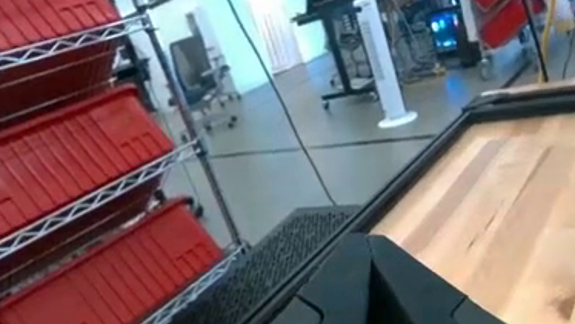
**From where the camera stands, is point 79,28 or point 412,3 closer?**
Pretty sure it's point 79,28.

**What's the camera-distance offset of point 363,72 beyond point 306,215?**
About 3.2 m further away.

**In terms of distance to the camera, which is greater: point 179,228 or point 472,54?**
Point 472,54 is more distant.

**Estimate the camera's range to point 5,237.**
1.1 m.

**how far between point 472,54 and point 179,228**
Approximately 3.0 m.

